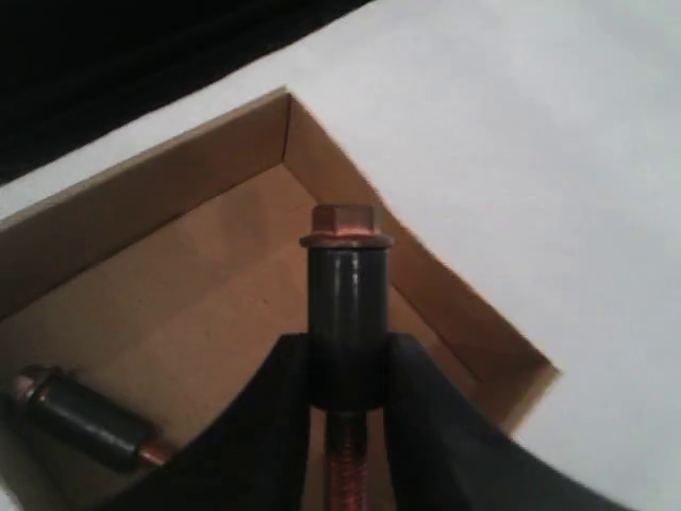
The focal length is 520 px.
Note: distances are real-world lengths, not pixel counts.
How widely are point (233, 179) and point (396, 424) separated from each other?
0.479ft

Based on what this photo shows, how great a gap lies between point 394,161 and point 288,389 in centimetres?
18.1

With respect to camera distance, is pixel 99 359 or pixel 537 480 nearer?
pixel 537 480

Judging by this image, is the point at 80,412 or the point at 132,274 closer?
the point at 80,412

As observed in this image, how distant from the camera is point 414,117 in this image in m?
0.271

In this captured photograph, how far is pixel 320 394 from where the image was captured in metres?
0.105

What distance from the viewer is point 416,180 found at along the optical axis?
0.254 meters

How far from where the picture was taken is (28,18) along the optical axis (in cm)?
23.3

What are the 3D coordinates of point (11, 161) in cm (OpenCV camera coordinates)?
(-13.1, -2.8, 21.0)

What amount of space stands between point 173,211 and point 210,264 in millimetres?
25

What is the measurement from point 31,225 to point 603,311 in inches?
9.20

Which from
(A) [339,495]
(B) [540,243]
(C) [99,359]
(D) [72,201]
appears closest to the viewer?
(A) [339,495]

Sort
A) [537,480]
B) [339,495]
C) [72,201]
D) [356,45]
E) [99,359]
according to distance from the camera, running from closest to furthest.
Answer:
1. [537,480]
2. [339,495]
3. [72,201]
4. [99,359]
5. [356,45]

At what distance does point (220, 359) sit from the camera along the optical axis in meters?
0.195

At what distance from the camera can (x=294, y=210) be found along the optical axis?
0.754 feet

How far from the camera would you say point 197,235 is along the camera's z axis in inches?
8.45

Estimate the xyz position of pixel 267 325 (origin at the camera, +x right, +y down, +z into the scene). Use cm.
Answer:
(-2.9, 3.6, 20.5)

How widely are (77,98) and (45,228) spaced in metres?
0.090

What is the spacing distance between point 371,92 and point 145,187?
135mm

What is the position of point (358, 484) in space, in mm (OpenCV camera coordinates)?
(3, 50, 104)

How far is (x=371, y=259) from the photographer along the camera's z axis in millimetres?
107

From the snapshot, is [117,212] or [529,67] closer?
[117,212]

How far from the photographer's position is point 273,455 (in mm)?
71
